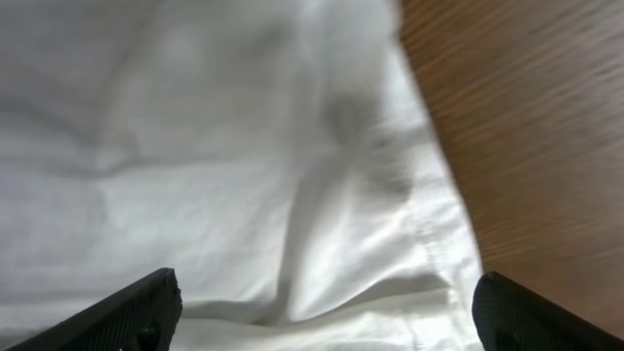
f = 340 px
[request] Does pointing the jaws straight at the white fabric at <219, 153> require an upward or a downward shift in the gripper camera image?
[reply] up
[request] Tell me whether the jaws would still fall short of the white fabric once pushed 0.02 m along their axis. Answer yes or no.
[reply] yes
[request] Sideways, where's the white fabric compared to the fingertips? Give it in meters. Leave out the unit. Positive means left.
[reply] 0.043
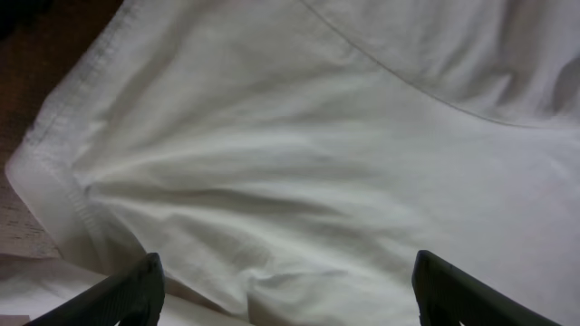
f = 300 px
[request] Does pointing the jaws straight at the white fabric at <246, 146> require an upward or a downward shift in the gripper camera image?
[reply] up
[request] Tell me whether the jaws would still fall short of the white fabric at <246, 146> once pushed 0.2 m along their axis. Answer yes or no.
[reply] no
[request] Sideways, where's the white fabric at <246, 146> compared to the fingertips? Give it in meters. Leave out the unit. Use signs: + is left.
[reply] 0.022
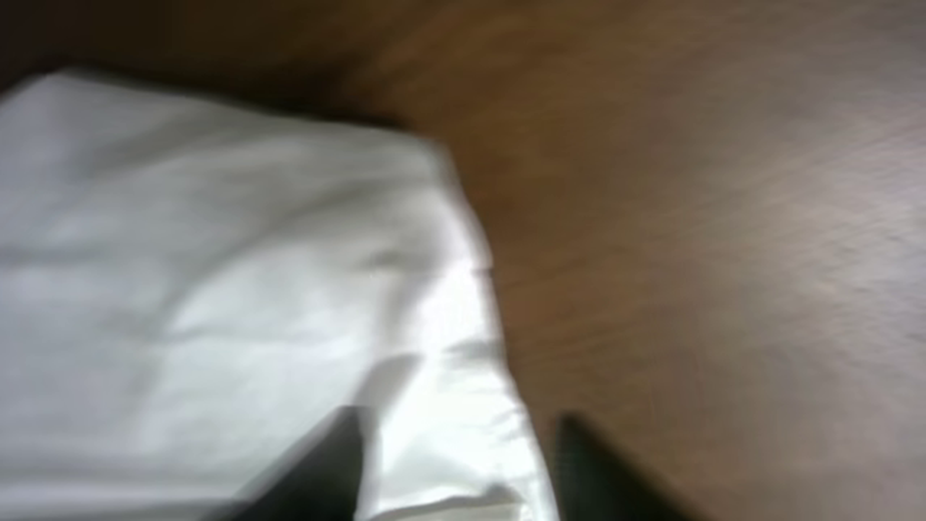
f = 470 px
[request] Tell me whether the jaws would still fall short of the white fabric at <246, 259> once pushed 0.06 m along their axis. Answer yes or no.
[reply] yes
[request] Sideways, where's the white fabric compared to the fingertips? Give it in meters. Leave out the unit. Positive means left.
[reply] 0.075
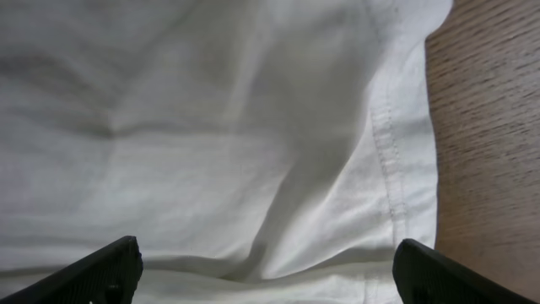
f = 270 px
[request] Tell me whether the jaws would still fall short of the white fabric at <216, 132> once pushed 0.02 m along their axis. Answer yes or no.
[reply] yes
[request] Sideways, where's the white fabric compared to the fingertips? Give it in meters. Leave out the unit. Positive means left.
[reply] 0.023
